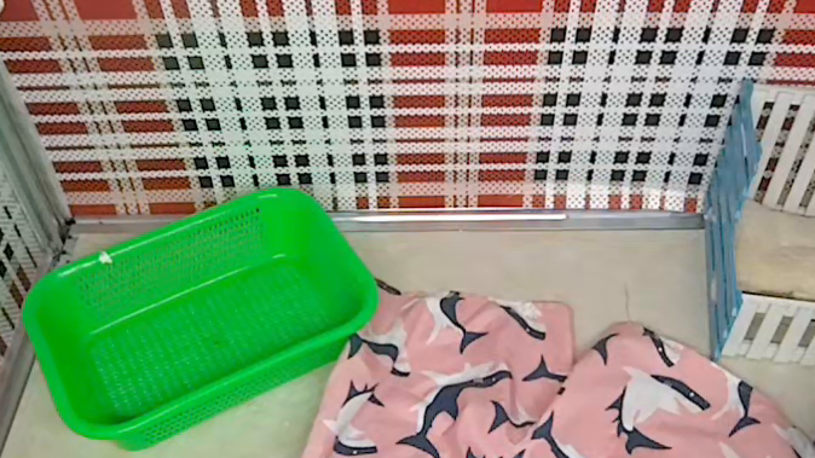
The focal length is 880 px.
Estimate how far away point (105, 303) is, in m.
1.101
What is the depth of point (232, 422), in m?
1.031
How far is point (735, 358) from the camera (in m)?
1.085
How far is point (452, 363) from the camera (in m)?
1.091
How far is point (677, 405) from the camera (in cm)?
104.1
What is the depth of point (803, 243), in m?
1.152
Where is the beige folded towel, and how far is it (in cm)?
(782, 250), 114.2 cm
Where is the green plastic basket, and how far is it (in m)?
(162, 335), 1.110 m
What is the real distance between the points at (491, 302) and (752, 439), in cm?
35.7
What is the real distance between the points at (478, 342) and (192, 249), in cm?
38.0
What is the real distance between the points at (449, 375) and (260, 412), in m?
0.228
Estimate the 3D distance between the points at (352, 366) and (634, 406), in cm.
33.0
